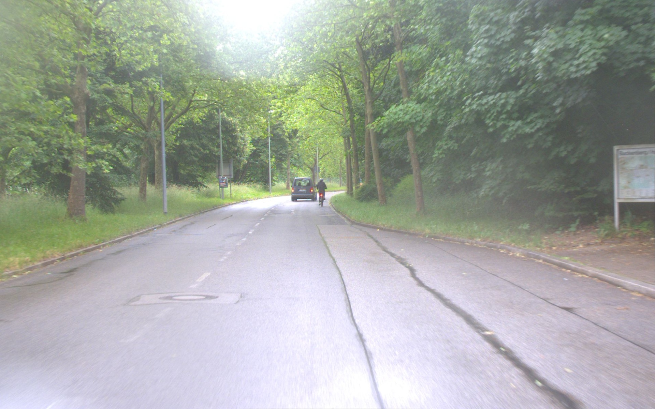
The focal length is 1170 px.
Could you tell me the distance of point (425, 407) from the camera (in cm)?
807

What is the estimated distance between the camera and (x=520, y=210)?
32335 mm

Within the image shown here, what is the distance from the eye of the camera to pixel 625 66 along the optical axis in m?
23.2

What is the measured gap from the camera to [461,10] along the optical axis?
29.3 meters

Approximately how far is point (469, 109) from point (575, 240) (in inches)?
183

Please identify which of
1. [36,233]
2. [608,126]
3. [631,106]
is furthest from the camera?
[36,233]

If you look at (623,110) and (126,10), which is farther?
(126,10)

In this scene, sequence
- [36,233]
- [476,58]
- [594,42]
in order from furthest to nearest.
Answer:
[36,233]
[476,58]
[594,42]

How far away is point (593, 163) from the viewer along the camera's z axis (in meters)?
25.6

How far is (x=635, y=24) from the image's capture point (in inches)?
975

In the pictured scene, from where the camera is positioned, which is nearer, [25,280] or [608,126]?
[25,280]

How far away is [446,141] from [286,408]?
2665 centimetres

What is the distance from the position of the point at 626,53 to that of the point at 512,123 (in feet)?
13.2

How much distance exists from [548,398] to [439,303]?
22.0ft

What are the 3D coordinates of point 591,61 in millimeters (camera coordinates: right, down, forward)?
(4779, -2480, 20981)

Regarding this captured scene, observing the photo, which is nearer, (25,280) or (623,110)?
(25,280)

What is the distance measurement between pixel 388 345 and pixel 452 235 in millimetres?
19409

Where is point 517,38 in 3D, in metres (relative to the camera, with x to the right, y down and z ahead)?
(4.14, -3.47, 25.20)

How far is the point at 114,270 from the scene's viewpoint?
69.2 ft

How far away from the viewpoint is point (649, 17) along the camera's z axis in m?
21.7

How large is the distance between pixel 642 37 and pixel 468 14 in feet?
25.7

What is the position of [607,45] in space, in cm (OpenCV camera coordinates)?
(509, -278, 2106)

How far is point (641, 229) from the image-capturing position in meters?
23.5
